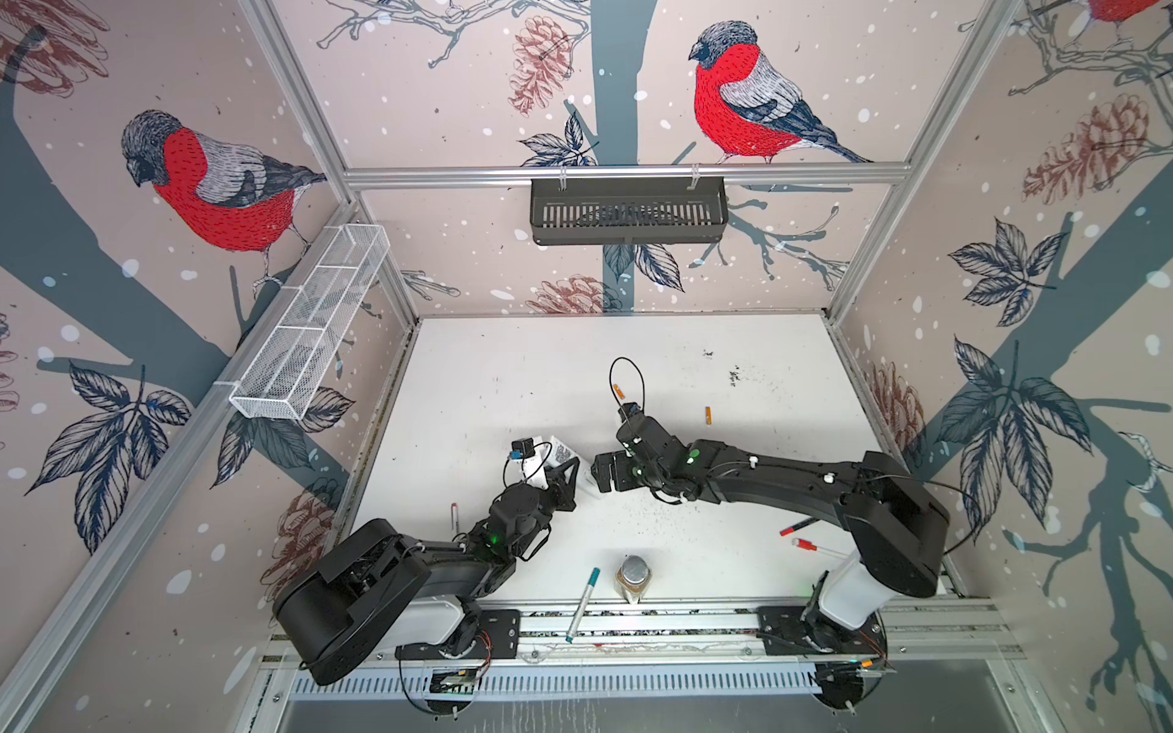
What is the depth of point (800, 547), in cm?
83.8
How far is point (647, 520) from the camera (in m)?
0.88
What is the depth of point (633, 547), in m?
0.85
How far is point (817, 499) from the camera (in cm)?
49.1
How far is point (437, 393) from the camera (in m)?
1.09
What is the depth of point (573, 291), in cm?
125.0
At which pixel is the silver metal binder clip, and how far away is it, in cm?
(634, 573), 70.7 cm
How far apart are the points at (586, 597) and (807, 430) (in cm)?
60.2
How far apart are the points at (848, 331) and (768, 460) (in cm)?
87.3
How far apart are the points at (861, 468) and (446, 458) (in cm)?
80.1
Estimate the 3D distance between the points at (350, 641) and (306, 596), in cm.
6.7
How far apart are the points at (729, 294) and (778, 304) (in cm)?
15.9
